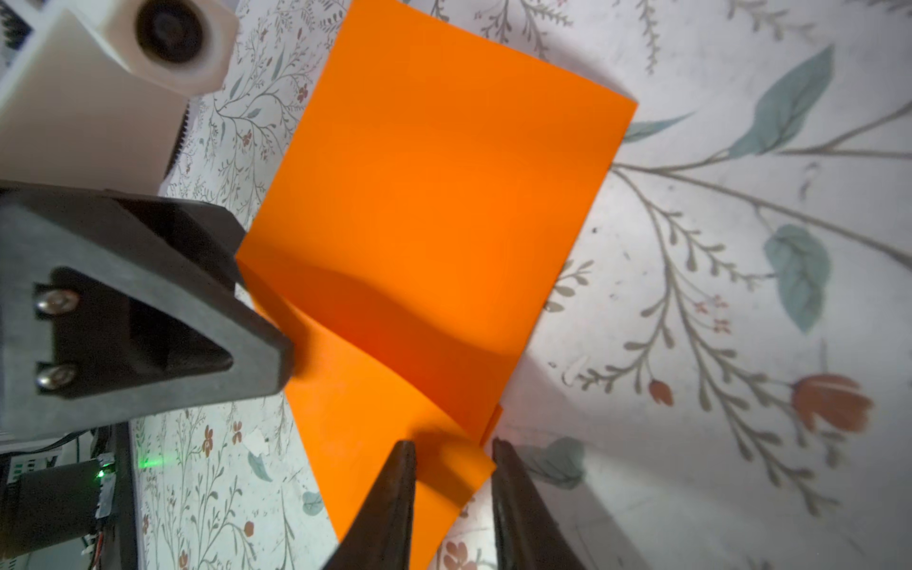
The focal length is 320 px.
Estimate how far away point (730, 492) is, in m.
0.074
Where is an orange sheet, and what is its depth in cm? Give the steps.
Location: (451, 153)
Endpoints: (254, 221), (528, 335)
Apparent span = sqrt((528 - 254)**2 + (335 - 221)**2) = 297 px
Actual span ~ 10.0 cm
Depth = focal length * actual span / apparent span = 320 * 10.0 / 297 = 10.8 cm
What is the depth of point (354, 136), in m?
0.108
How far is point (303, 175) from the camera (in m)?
0.109
